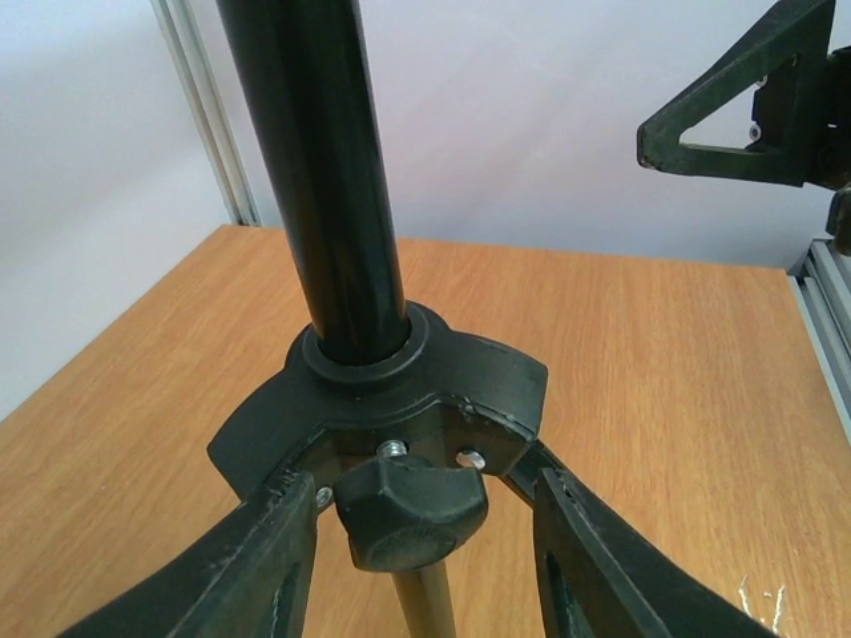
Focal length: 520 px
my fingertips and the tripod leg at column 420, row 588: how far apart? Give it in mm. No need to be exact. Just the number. 96
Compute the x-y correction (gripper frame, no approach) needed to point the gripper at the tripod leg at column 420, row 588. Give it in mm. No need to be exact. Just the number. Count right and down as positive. [-2, 85]
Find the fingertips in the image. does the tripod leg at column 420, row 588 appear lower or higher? lower
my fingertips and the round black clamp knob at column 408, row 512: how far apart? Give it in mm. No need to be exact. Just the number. 12
